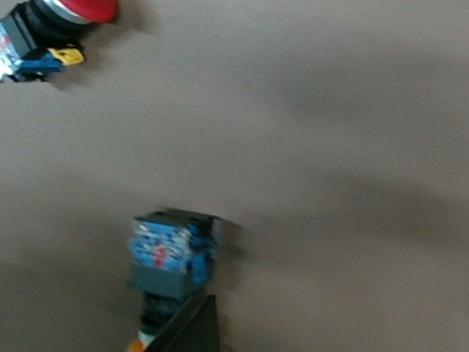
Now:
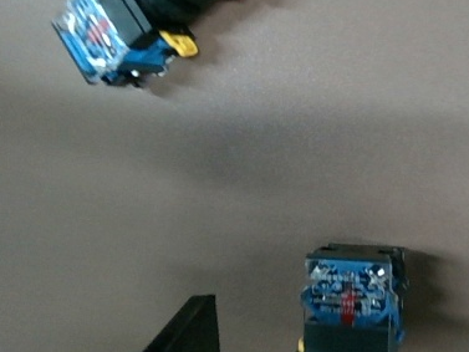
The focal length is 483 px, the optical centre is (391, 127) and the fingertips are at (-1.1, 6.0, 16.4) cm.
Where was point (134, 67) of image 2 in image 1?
[34, 70]
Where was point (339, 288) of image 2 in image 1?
[153, 242]
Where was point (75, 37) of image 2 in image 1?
out of view
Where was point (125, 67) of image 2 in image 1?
[23, 71]
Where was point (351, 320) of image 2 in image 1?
[159, 264]
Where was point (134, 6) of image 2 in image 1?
[25, 29]
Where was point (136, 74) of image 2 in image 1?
[40, 73]
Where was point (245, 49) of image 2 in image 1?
[119, 60]
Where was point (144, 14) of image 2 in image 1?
[32, 35]
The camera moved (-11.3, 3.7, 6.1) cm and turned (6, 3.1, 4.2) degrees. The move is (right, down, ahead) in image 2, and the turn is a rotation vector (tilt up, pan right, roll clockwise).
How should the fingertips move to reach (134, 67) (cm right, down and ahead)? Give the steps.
In image 1: (34, 70)
Lens distortion: small
Without the rotation = (34, 70) rotated by (-6, -3.1, -4.2) degrees = (-8, 148)
Disparity in x = -8 − 134 = -142 px
Pixels from centre = -8 − 391 = -399 px
Depth = (focal length × move right − pixels from centre × move ahead) ÷ disparity = (483 × (-11.3) − (-399) × 6.1) ÷ (-142) = (-5457.9 − (-2433.9)) ÷ (-142) = -3024 ÷ (-142) = 21.3 cm
Right of the camera = (x − centre x) × depth ÷ focal length = (134 − 391) × 21.3 ÷ 483 = -11.3 cm
Down from the camera = (y − centre y) × depth ÷ focal length = (67 − 127) × 21.3 ÷ 483 = -2.6 cm
Offset = (right, down, depth) − fingertips = (-11.3, -2.6, 21.3) − (-1.1, 6.0, 16.4) = (-10.2, -8.6, 4.9) cm
Would the fingertips close on that exact spot? no
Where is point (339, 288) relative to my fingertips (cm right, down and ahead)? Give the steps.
In image 1: (153, 242)
Lens distortion: small
Without the rotation = (153, 242) rotated by (-6, -3.1, -4.2) degrees = (122, 321)
Disparity in x = 122 − 339 = -217 px
Pixels from centre = 122 − 391 = -269 px
Depth = (focal length × move right − pixels from centre × move ahead) ÷ disparity = (483 × (-11.3) − (-269) × 6.1) ÷ (-217) = (-5457.9 − (-1640.9)) ÷ (-217) = -3817 ÷ (-217) = 17.6 cm
Right of the camera = (x − centre x) × depth ÷ focal length = (339 − 391) × 17.6 ÷ 483 = -1.9 cm
Down from the camera = (y − centre y) × depth ÷ focal length = (288 − 127) × 17.6 ÷ 483 = 5.9 cm
Offset = (right, down, depth) − fingertips = (-1.9, 5.9, 17.6) − (-1.1, 6.0, 16.4) = (-0.8, -0.1, 1.2) cm
Would the fingertips close on that exact spot? maybe
